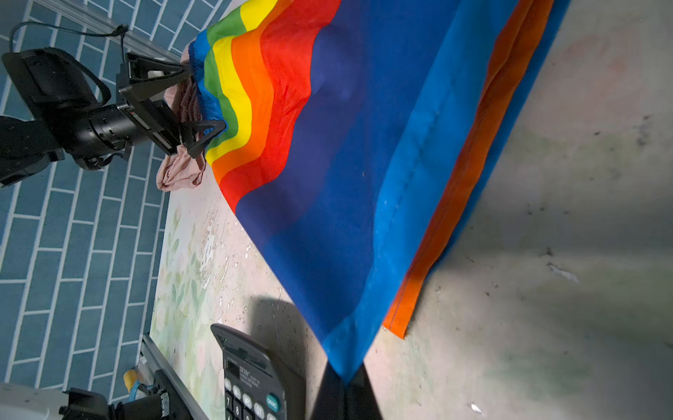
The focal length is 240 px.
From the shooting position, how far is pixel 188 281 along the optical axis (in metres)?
0.462

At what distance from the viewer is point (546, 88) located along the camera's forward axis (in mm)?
122

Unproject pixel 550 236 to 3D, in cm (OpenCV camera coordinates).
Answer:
(10.0, 0.9, 11.3)

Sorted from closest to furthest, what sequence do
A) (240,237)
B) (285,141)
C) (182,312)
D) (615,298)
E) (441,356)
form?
(615,298), (441,356), (285,141), (240,237), (182,312)

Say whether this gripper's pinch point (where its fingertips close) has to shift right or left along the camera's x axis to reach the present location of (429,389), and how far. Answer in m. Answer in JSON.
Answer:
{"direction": "right", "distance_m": 0.054}

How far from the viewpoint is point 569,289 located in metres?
0.106

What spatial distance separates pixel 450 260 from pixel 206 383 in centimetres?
39.4

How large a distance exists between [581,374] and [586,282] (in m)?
0.036

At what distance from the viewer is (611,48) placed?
10.8 centimetres

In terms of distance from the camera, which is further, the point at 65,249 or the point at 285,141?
the point at 65,249

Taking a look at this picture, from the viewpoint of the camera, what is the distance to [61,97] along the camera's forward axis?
12.31 inches

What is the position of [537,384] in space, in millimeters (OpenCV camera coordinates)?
(91, 73, 109)

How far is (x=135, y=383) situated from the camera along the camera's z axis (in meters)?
0.566

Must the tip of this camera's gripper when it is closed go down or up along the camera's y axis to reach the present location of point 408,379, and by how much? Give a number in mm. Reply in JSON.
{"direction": "down", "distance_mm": 46}

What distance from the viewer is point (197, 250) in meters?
0.451

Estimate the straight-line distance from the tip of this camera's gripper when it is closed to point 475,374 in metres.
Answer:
0.084

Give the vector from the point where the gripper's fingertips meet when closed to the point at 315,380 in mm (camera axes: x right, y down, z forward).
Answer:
(-20, 80, 107)

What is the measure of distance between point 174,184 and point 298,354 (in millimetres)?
552

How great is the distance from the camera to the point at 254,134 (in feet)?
0.909

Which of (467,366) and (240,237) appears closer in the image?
(467,366)

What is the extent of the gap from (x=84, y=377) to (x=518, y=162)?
0.926 meters

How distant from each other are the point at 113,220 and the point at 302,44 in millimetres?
705

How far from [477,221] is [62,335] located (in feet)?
2.866

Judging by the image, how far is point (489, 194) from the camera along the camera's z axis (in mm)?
133

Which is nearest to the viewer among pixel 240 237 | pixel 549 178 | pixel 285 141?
pixel 549 178

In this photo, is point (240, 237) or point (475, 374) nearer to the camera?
point (475, 374)

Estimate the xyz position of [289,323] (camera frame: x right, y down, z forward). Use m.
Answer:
(-0.052, 0.100, 0.236)
